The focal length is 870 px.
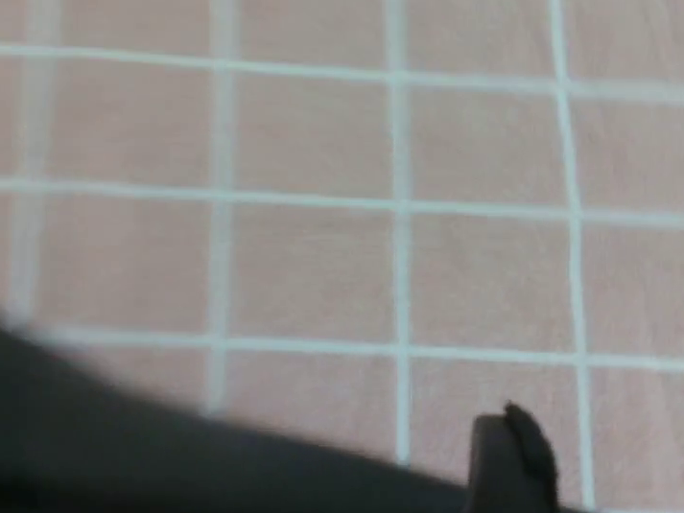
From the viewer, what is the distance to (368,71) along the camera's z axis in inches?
9.35

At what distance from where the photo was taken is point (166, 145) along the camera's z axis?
0.23m

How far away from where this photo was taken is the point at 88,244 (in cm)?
22.3

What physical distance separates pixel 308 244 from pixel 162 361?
0.154 feet

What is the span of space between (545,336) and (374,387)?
47 mm

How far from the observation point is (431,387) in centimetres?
22.1

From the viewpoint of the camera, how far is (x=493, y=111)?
237 mm

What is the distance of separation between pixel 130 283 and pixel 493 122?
0.344 feet

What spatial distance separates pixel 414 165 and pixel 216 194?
0.174 feet

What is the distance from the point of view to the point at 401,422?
0.22 meters

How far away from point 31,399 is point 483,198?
4.88 inches

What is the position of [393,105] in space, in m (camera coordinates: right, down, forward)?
(0.014, -0.041, 0.236)

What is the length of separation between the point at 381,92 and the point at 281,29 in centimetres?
3.2

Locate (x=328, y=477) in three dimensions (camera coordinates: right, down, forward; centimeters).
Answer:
(-0.3, 5.4, 21.2)

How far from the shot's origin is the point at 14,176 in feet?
0.74

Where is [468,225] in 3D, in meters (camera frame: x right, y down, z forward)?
(0.034, -0.008, 0.230)

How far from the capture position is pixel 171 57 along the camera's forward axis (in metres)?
0.23

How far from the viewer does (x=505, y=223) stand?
0.757ft
